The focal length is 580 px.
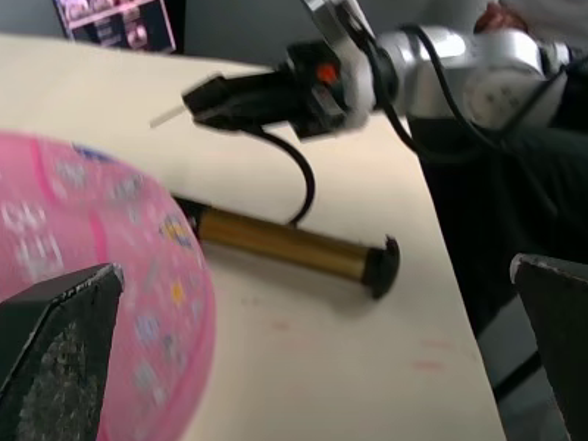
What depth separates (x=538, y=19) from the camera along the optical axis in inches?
38.55

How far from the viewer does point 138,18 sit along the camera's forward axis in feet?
3.811

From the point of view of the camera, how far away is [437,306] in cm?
41.8

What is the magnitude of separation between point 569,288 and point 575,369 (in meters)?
0.012

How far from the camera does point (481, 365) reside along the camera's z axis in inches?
14.87

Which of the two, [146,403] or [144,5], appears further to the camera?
[144,5]

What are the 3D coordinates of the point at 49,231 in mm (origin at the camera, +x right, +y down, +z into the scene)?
(-80, 4, 184)

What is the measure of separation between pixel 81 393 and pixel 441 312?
364 millimetres

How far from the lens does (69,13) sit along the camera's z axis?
39.18 inches

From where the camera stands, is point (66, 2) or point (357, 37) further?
point (66, 2)

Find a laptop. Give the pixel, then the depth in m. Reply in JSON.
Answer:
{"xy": [112, 6], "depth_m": 1.095}

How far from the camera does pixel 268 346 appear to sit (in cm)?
36.5

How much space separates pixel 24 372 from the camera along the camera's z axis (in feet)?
0.205

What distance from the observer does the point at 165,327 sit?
0.200 meters

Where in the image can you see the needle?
[166, 118]

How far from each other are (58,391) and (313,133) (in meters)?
0.332

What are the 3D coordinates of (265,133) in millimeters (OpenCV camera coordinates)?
(-20, -61, 406)

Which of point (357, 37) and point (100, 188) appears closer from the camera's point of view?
point (100, 188)

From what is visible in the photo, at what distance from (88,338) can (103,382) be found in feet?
0.036
